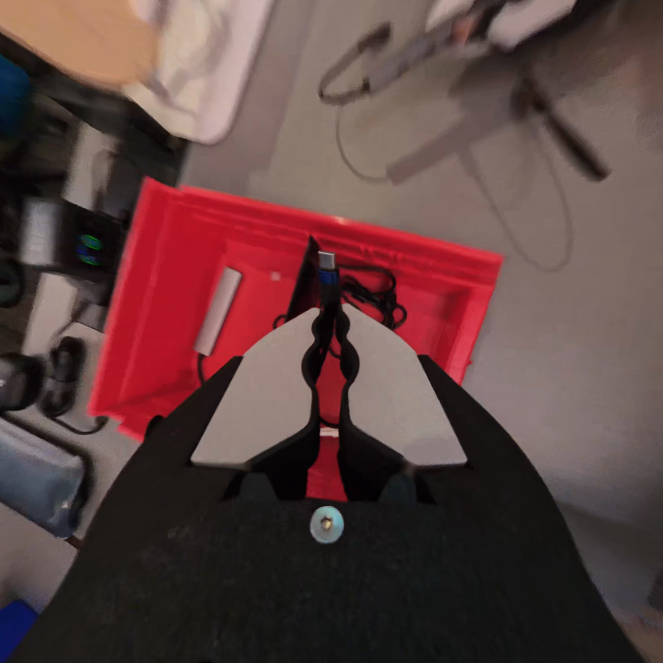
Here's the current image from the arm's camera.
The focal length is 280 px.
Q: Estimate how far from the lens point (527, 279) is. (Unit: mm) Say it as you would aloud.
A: Two hundred fifty-nine millimetres.
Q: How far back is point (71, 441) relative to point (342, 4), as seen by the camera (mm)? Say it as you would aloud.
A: Seventy-eight millimetres.
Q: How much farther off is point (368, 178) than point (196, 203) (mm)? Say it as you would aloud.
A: Fifty-one millimetres.
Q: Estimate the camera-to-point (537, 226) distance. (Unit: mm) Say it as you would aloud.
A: Two hundred fifty-seven millimetres.
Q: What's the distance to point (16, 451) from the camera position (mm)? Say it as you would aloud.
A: Three hundred eighty-two millimetres.
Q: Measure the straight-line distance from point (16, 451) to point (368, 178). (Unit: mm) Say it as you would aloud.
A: Five hundred eighty millimetres.
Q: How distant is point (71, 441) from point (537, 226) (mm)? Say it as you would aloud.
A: Six hundred thirteen millimetres.
